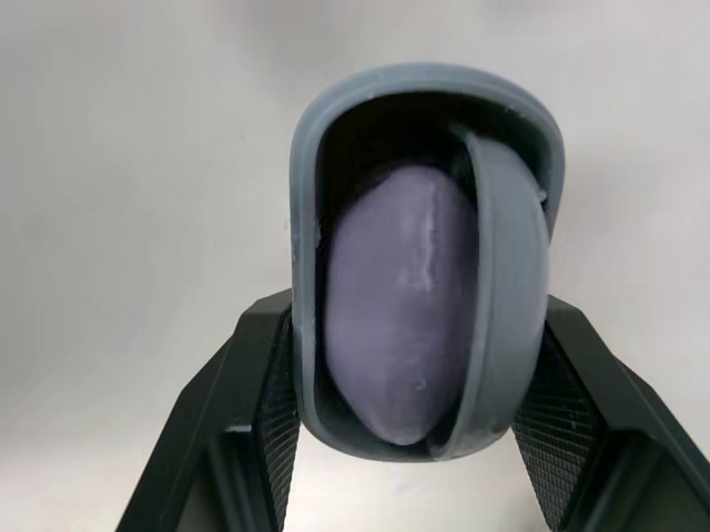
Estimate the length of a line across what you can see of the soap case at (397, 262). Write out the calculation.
Real span ≈ 3.7 cm
Edges: (292, 262), (547, 262)
Apparent span = 547 - 292 = 255 px
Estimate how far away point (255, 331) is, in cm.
6.8
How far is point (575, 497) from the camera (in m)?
0.06
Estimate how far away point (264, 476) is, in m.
0.06
